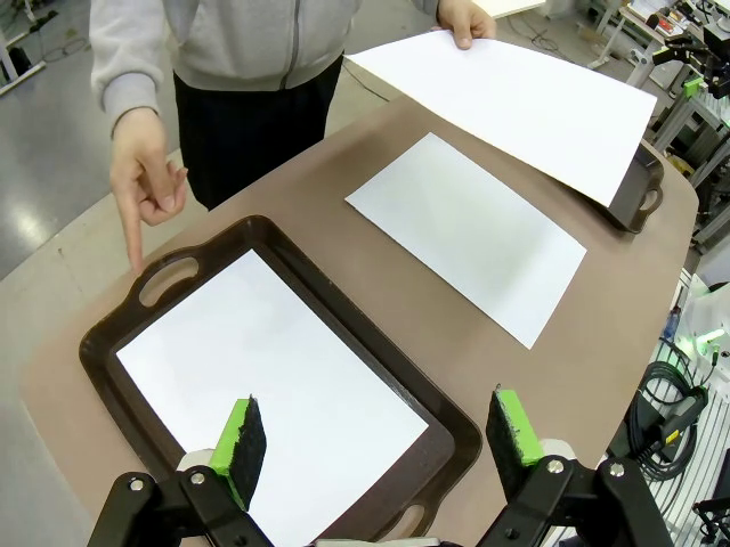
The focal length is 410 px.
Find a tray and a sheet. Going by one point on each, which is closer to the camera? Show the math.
Tray: at (427, 472), depth ≈ 40.2 cm
Sheet: at (452, 215), depth ≈ 56.8 cm
Compare the depths: 40.2 < 56.8
Answer: tray
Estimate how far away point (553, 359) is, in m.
0.48
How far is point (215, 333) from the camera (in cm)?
44.2
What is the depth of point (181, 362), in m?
0.42
